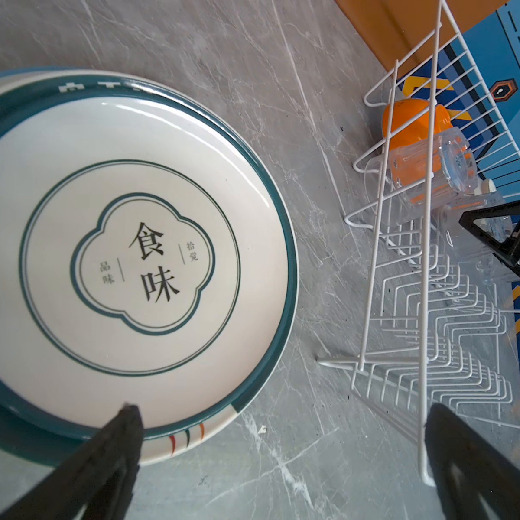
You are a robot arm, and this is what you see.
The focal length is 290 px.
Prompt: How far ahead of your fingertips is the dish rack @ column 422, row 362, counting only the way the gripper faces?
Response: 7.5cm.

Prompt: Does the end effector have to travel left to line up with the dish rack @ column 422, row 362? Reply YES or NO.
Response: NO.

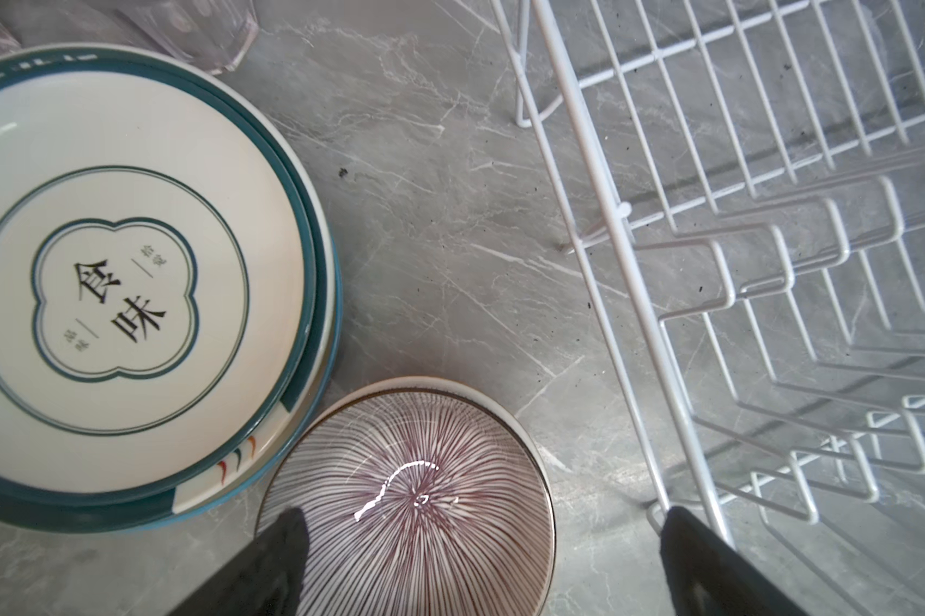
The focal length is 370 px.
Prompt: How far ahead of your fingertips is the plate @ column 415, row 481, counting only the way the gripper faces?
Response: 5.7cm.

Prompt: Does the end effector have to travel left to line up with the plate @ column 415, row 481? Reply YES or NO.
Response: YES.

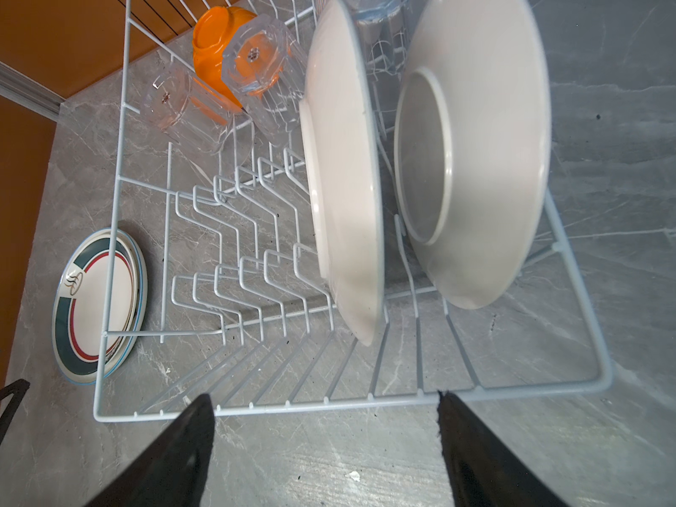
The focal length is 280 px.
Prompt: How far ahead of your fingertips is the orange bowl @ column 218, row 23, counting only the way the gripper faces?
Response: 33.2cm.

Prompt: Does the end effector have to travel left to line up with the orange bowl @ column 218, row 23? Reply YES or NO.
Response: YES.

